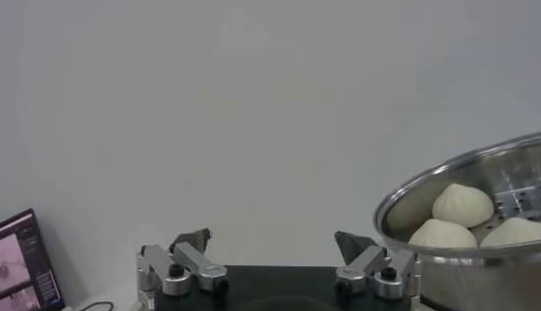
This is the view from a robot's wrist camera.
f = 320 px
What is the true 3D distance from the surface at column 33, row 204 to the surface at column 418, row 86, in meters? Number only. 0.895
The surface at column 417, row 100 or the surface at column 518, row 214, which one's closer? surface at column 518, row 214
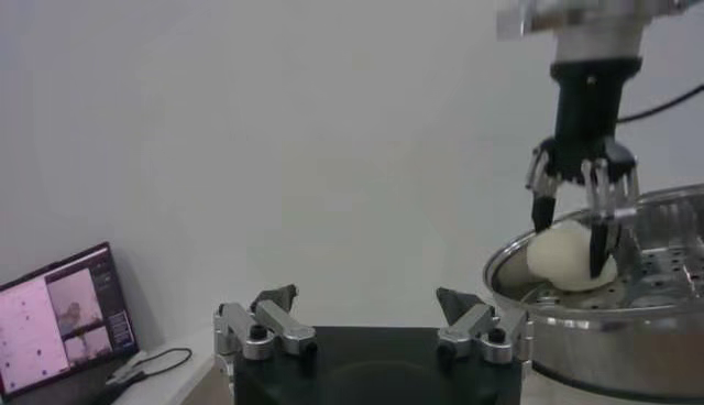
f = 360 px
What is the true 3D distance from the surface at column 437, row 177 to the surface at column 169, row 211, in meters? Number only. 0.548
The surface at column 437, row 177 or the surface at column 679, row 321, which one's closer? surface at column 679, row 321
